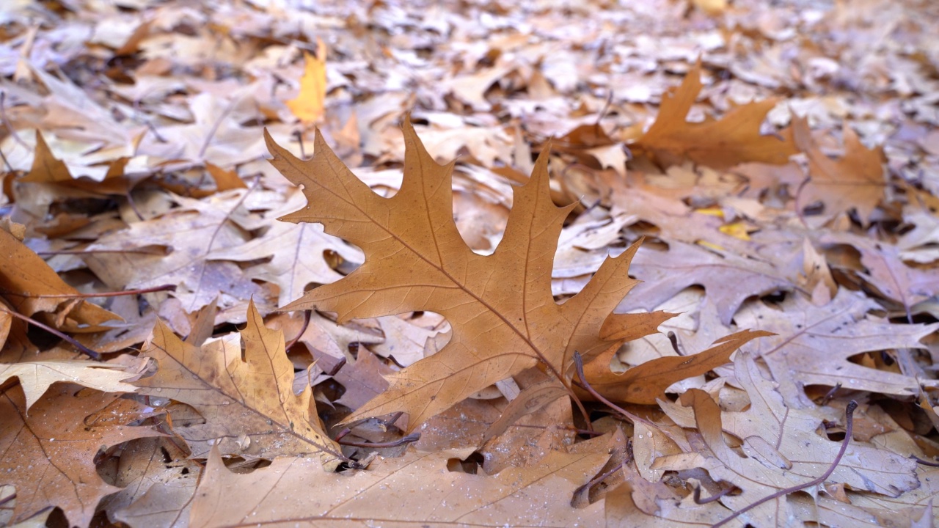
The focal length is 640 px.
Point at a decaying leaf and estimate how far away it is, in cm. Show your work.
Position in the image: (453, 278)
Opposite edges: (273, 163), (597, 351)
Size in the image = √((597 − 273)² + (351 − 163)²) = 375 px
Real size ≈ 12.4 cm
Distance = focal length × real size ÷ size in the image = 640 × 12.4 ÷ 375 = 21.2 cm
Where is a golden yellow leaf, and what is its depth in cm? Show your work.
Position in the image: (312, 87)
Opposite edges: (305, 120), (320, 39)
Size in the image = √((320 − 305)² + (120 − 39)²) = 82 px
Real size ≈ 5.7 cm
Distance = focal length × real size ÷ size in the image = 640 × 5.7 ÷ 82 = 44.5 cm
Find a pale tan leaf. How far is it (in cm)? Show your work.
Position in the image: (240, 394)
Opposite edges: (150, 346), (341, 457)
Size in the image = √((341 − 150)² + (457 − 346)²) = 221 px
Real size ≈ 7.7 cm
Distance = focal length × real size ÷ size in the image = 640 × 7.7 ÷ 221 = 22.3 cm
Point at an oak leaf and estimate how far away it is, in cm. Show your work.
Position in the image: (398, 492)
Opposite edges: (195, 495), (601, 504)
Size in the image = √((601 − 195)² + (504 − 495)²) = 406 px
Real size ≈ 12.2 cm
Distance = focal length × real size ÷ size in the image = 640 × 12.2 ÷ 406 = 19.2 cm
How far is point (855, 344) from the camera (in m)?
0.283
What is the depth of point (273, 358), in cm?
22.2
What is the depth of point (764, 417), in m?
0.234
